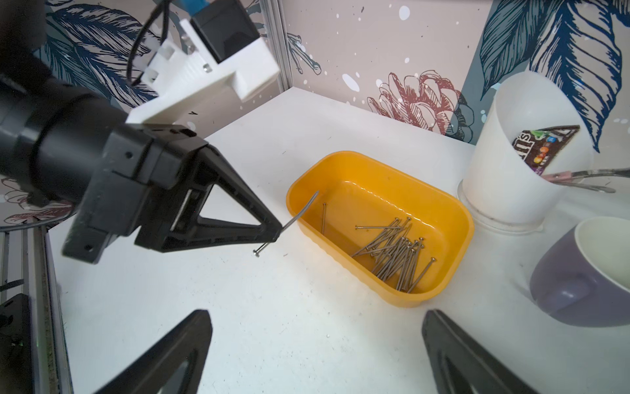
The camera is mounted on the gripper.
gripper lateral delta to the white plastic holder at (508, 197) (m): 0.24 to the right
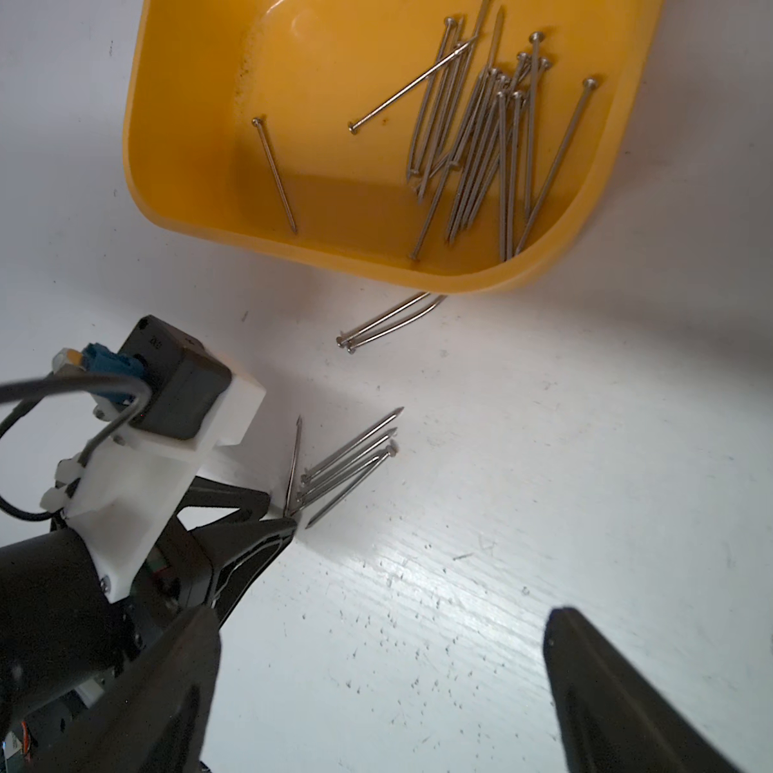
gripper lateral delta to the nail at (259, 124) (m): 0.08 to the left
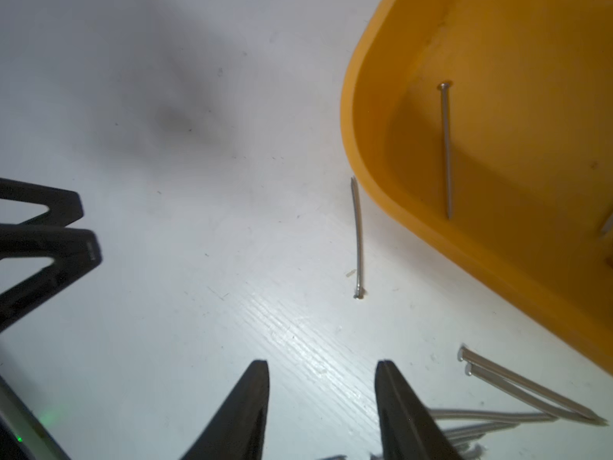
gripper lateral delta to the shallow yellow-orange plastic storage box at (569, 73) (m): 0.13 to the right
